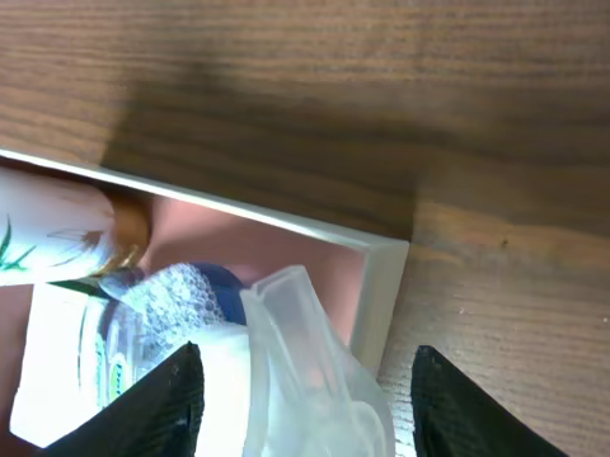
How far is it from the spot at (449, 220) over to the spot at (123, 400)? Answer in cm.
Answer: roughly 15.0 centimetres
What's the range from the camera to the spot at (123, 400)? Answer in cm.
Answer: 6.7 centimetres, roughly.
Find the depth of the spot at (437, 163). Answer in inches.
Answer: Roughly 7.2 inches from the viewpoint.
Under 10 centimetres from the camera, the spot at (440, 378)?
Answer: Yep
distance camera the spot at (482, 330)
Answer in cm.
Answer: The camera is 17.5 centimetres from the spot at (482, 330).
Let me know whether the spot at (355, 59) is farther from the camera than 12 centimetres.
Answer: Yep
